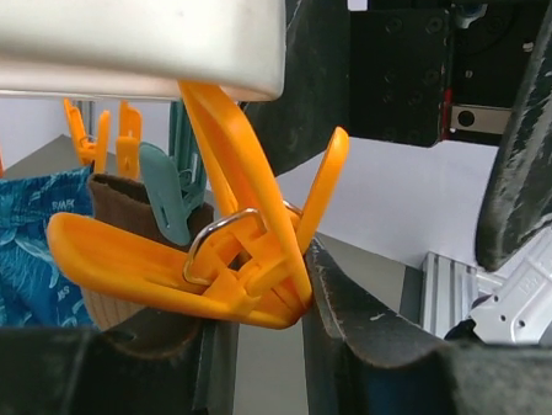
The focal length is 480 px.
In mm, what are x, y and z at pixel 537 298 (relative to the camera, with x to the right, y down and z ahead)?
(272, 94, 505)

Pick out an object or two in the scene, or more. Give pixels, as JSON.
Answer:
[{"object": "orange peg", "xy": [169, 264]}]

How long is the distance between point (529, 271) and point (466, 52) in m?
0.414

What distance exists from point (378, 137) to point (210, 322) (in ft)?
0.417

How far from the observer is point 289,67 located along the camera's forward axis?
5.87 inches

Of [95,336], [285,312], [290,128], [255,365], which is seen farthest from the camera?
[290,128]

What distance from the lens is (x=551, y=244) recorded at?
495 mm

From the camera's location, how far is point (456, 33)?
0.170 m

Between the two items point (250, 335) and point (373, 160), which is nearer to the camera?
point (250, 335)

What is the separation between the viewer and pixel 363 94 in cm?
18.7

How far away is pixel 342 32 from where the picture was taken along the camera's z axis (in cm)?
17.6

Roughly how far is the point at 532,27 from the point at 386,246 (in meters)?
0.751

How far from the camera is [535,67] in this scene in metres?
0.103

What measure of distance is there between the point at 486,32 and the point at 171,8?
13.8cm

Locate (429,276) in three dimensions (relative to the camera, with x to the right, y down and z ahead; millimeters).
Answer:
(267, 119, 844)

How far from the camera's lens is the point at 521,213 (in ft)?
0.333

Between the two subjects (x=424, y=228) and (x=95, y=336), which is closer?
(x=95, y=336)

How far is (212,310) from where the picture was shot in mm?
91
